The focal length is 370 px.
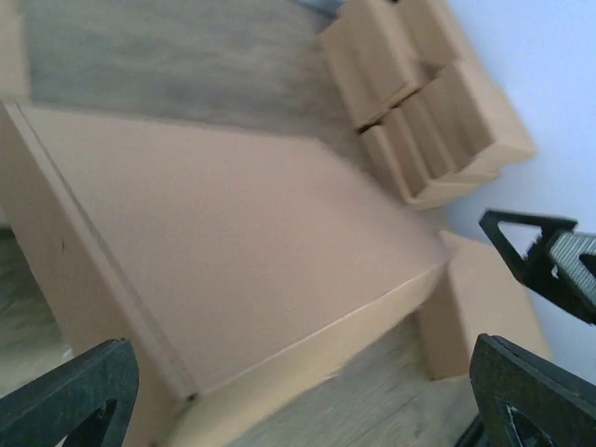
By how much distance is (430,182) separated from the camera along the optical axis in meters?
0.530

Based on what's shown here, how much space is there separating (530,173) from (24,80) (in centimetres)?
70.5

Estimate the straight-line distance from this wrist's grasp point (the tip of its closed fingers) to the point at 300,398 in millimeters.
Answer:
263

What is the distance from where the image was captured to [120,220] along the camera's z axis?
0.149 meters

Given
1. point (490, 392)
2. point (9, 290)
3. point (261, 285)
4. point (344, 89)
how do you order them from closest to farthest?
1. point (490, 392)
2. point (261, 285)
3. point (9, 290)
4. point (344, 89)

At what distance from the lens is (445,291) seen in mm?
465

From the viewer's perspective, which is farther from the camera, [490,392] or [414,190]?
[414,190]

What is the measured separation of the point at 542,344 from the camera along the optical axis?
0.580m

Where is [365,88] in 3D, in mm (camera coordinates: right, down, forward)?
(100, -216, 570)

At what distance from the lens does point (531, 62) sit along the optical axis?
612mm

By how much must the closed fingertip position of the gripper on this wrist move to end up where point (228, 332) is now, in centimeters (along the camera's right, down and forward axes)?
(-2.8, 0.5, 4.1)

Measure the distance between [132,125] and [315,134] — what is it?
327 millimetres

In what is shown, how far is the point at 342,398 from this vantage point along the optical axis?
1.177ft

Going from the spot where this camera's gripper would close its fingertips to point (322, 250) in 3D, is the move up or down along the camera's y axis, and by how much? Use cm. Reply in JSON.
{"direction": "up", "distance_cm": 2.1}

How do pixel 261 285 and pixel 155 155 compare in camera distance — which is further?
pixel 155 155

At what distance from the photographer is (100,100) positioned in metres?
0.314

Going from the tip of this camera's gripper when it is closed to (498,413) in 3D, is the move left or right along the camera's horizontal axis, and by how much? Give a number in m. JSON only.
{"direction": "right", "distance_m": 0.045}

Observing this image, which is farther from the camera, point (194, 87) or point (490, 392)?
point (194, 87)

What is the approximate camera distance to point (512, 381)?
0.077 m

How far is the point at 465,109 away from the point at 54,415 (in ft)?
1.773

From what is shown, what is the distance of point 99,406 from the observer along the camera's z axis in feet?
0.257

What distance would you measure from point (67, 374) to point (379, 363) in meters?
0.387

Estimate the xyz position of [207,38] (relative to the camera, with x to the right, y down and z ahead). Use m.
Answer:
(-0.114, -0.227, 0.437)

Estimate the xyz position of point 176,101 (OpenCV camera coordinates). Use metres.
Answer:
(-0.127, -0.127, 0.369)

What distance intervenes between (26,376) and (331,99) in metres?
0.507

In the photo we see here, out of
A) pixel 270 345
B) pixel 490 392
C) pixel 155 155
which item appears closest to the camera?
pixel 490 392

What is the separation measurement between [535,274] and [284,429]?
249mm
